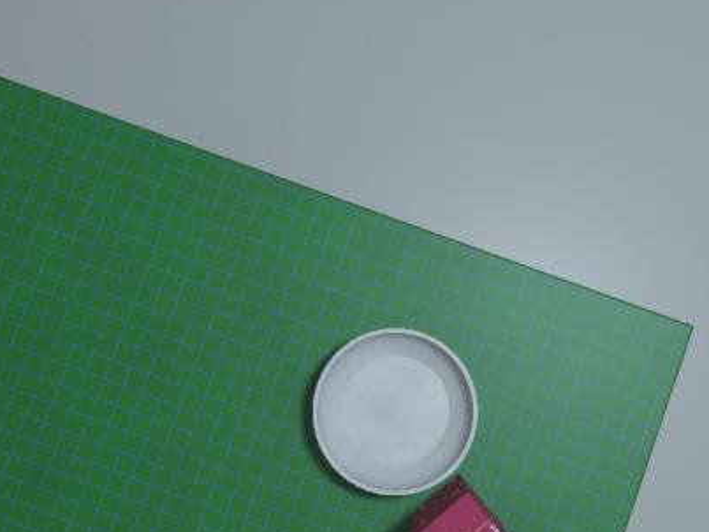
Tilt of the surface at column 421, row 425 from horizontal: 0°
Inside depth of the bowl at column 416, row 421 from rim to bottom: 3.3 cm
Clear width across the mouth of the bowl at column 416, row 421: 13.1 cm
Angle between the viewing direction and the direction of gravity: 5°
